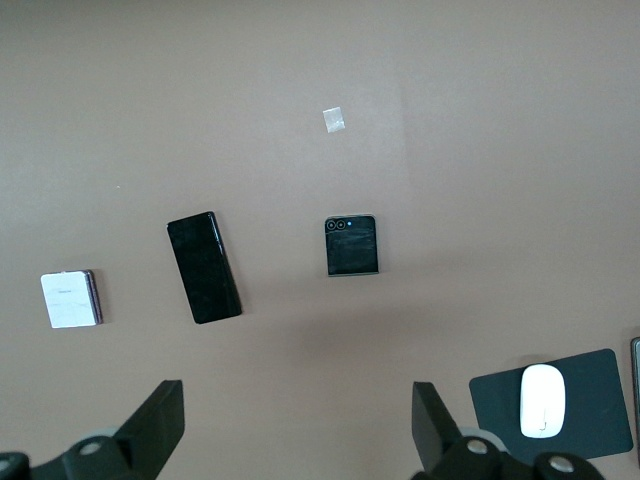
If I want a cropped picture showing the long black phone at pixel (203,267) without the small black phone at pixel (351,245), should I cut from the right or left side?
right
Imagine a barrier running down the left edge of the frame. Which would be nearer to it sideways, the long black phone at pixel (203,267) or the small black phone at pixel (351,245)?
the long black phone
